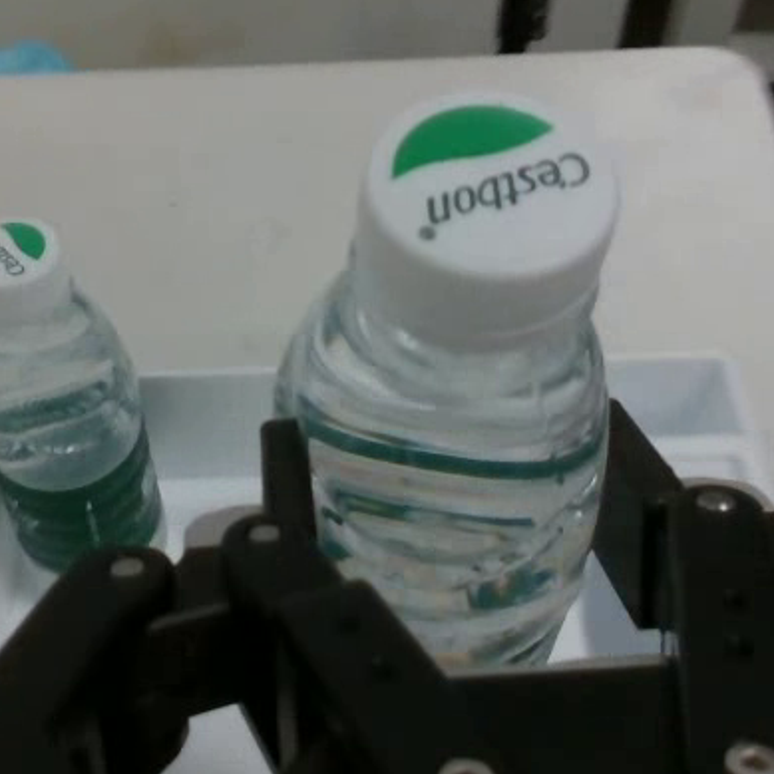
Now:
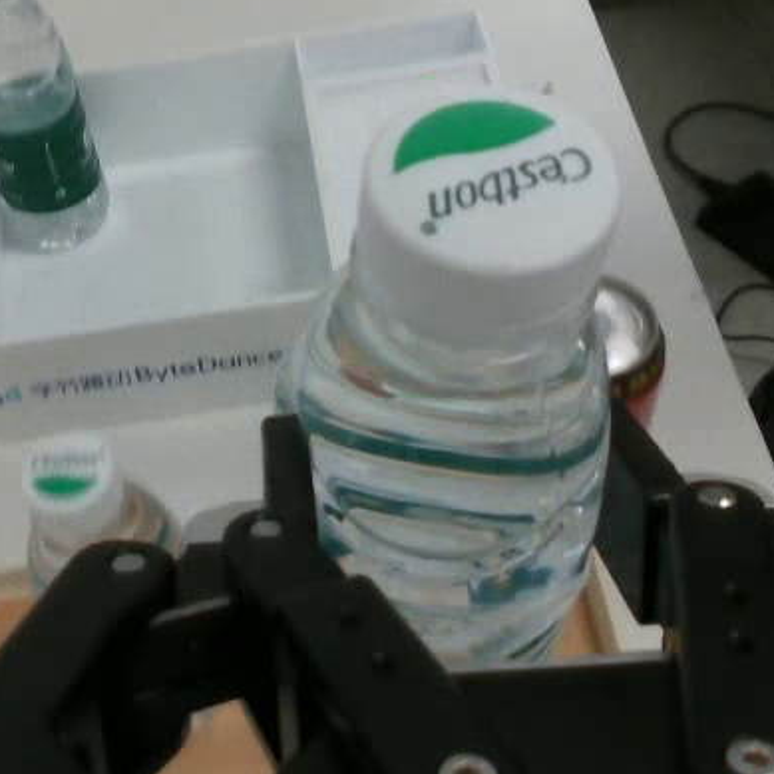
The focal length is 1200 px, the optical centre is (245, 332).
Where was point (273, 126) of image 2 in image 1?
hidden
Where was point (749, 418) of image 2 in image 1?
out of view
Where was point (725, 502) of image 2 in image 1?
on the gripper
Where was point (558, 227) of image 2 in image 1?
moved
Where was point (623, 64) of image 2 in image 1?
out of view
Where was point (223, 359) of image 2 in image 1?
out of view
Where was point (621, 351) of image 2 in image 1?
out of view
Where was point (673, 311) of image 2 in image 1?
out of view
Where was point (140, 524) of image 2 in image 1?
out of view
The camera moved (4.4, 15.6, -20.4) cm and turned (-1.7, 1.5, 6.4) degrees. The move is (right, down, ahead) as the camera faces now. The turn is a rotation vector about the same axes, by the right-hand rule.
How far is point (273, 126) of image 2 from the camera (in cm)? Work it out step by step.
In image 1: hidden, so can't triangulate
Estimated depth ~ 72.8 cm
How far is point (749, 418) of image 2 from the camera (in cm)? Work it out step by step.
In image 1: out of view, so can't triangulate
Estimated depth ~ 58.3 cm
